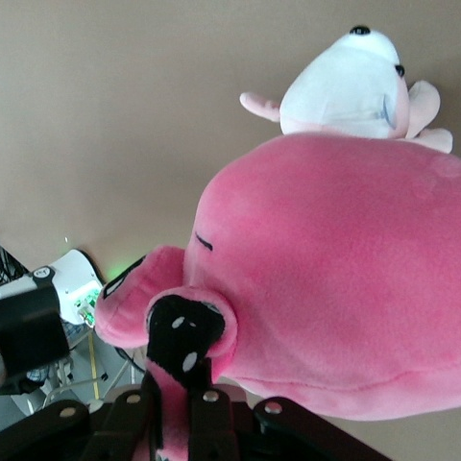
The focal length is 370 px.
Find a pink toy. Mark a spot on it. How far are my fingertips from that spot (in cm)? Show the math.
Where the fingertips would meet: pixel (181, 367), depth ≈ 16.4 cm
Pink toy: pixel (341, 276), depth ≈ 15.7 cm
Forward = object depth − fingertip depth = 15.7 − 16.4 = -0.7 cm
Right of the fingertips ≈ 6.8 cm
Down from the fingertips ≈ -4.1 cm
Total distance = √(forward² + right² + down²) = √((-0.7)² + 6.8² + (-4.1)²) = 8.0 cm
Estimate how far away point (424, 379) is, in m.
0.158
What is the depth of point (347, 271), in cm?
15.6
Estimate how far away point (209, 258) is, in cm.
17.3
